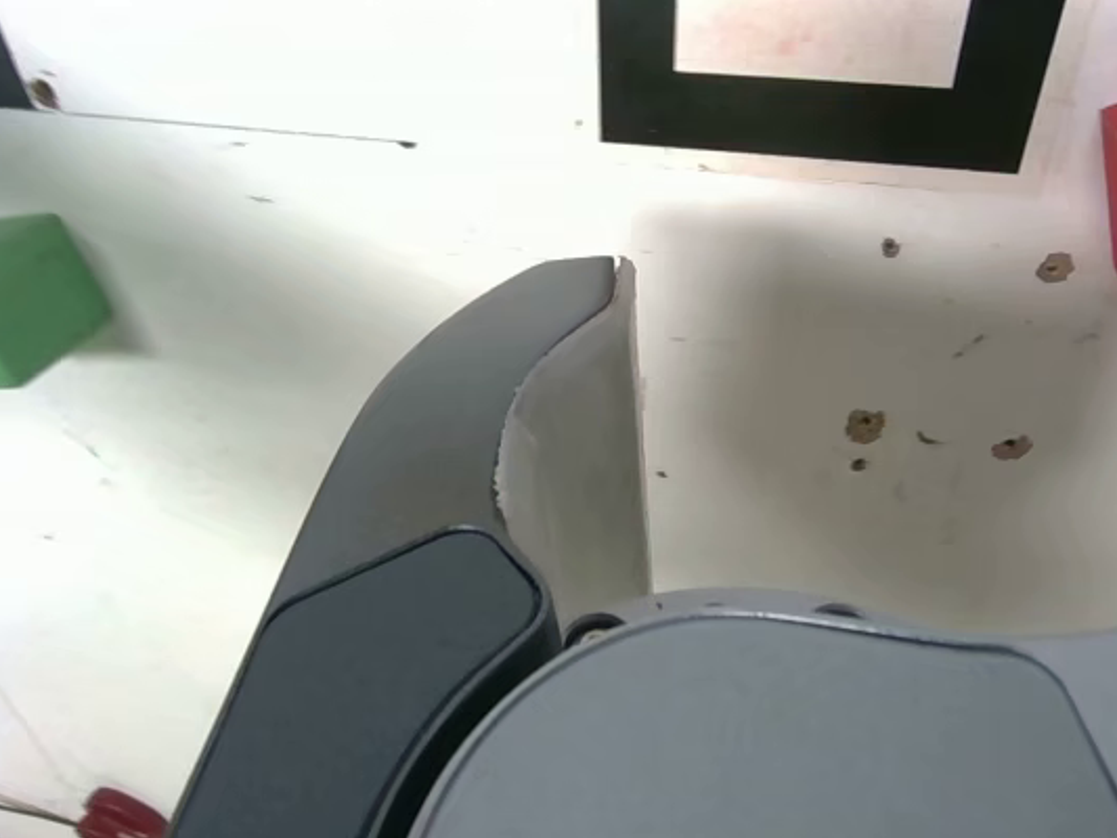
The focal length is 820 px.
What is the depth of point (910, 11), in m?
0.171
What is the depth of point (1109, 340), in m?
0.202
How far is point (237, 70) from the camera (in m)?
0.214
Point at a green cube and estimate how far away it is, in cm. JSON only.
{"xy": [24, 298], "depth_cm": 24.5}
